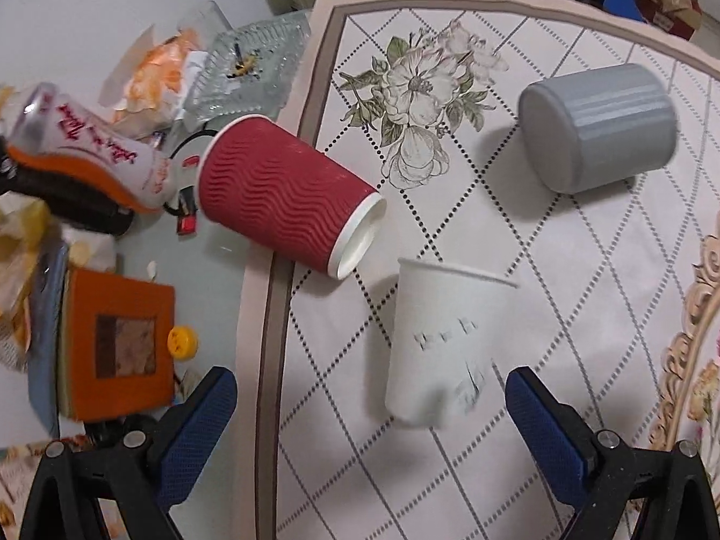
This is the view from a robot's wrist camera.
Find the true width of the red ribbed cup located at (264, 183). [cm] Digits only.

6.8

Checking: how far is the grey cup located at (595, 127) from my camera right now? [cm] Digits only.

14.6

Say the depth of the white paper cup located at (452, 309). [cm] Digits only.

15.9

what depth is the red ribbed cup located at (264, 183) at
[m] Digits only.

0.183

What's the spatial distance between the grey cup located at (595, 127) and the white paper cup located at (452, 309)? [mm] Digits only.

138

